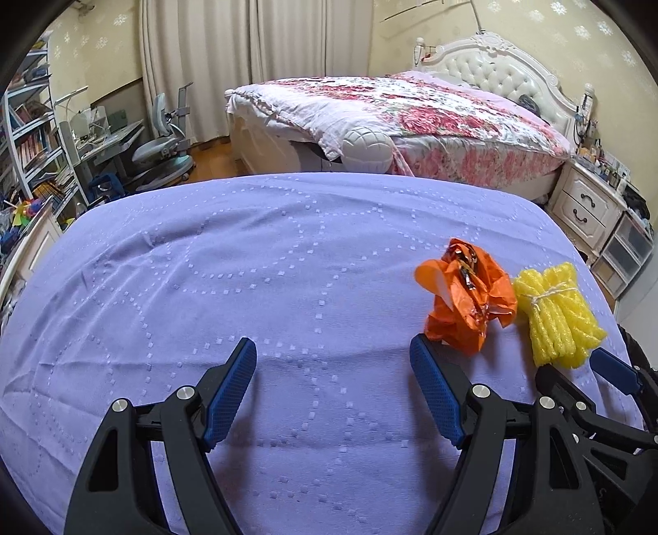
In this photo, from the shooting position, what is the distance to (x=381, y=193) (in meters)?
0.239

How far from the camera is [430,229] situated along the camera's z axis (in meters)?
0.203

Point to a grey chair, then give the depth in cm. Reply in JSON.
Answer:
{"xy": [164, 144], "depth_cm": 141.9}

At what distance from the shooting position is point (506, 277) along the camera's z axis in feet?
0.411

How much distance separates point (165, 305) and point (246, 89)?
56.85 inches

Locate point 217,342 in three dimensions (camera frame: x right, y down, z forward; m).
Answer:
(-0.068, 0.039, 0.134)

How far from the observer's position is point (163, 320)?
0.142 m

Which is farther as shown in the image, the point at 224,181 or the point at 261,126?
the point at 261,126

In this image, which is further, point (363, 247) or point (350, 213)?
point (350, 213)

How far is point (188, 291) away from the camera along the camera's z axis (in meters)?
0.159

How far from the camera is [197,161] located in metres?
1.980

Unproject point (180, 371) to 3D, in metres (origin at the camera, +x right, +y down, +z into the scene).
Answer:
(-0.088, 0.055, 0.120)

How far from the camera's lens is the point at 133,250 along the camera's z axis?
18.7cm

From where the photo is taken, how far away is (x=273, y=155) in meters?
0.881

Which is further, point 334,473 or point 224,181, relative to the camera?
point 224,181

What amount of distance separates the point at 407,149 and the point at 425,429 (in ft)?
1.660

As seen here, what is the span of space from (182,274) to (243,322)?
0.236 ft

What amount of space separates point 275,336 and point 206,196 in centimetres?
19.2
